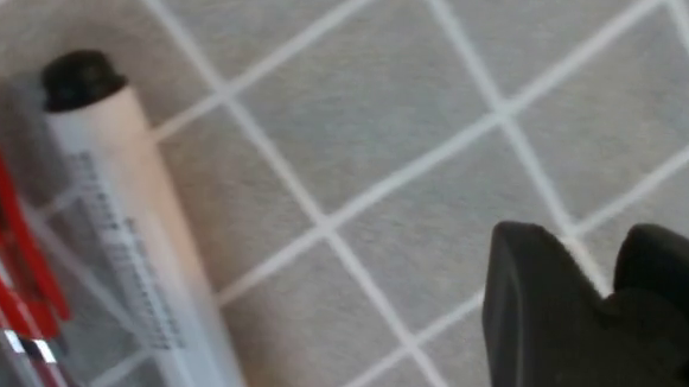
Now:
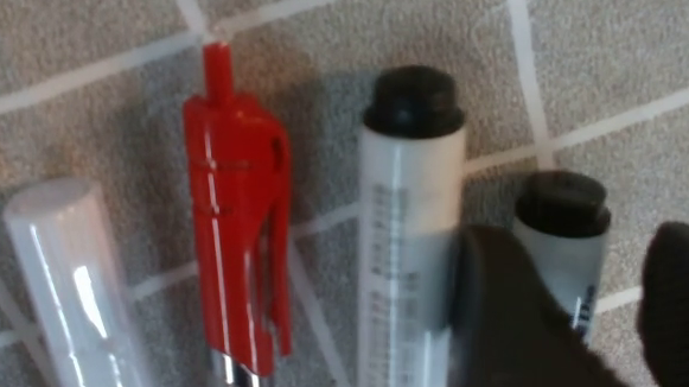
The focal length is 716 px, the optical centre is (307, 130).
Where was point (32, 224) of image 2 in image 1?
out of view
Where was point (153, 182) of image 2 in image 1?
out of view
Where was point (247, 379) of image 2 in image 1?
[33, 345]
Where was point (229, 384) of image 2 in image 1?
[18, 353]
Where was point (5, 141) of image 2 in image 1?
out of view
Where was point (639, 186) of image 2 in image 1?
[330, 109]
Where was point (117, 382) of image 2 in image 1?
out of view
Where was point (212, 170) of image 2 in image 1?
out of view
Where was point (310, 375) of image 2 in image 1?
[104, 335]
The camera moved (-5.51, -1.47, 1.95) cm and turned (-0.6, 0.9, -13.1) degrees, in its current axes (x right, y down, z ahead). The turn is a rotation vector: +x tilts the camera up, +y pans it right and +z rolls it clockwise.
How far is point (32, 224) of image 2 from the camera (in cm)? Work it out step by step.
Match in image 1: out of view, so can't triangulate
Estimated depth ≈ 10.7 cm
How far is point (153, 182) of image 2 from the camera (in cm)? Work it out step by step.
Match in image 1: out of view, so can't triangulate
Estimated depth ≈ 11.7 cm
